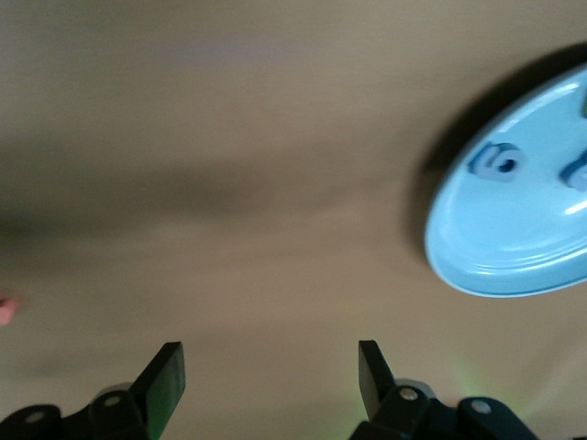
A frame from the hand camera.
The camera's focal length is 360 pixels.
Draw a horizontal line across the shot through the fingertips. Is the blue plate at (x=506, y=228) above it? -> Yes
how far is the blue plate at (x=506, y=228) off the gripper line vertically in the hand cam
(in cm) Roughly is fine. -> Up: 4 cm
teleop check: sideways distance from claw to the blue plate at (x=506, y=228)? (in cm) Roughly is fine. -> Right: 17 cm
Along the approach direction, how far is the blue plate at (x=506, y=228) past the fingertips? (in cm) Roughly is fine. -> 11 cm
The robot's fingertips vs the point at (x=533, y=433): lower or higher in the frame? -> Higher
